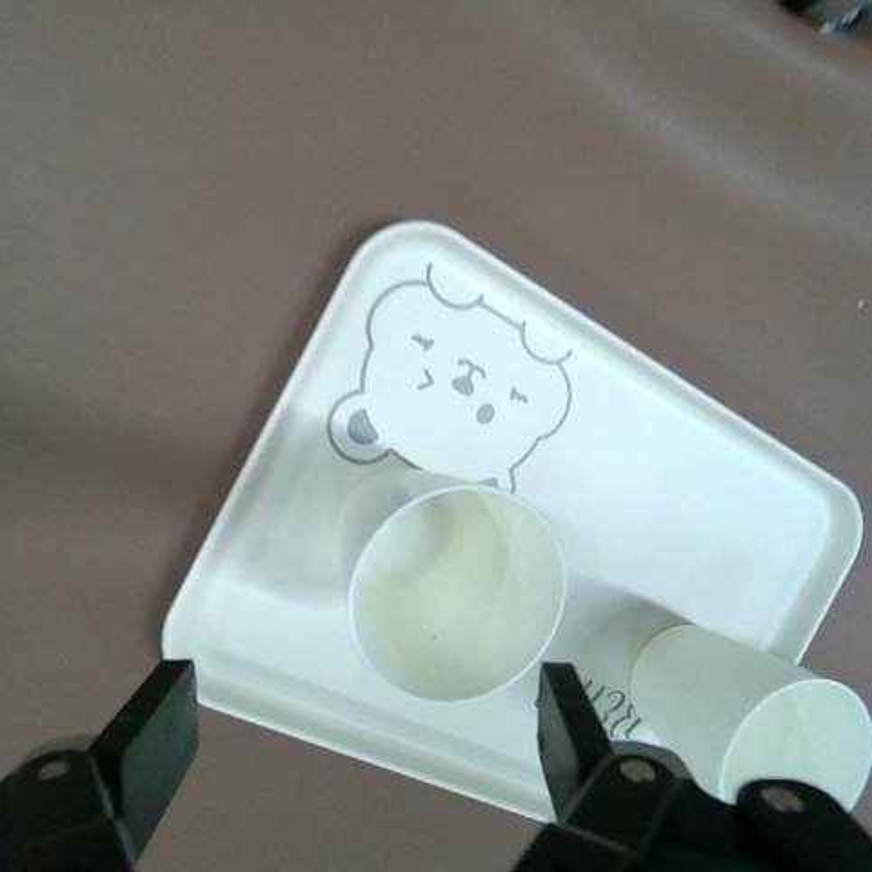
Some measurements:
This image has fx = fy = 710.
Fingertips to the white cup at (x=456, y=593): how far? 145 mm in a straight line.
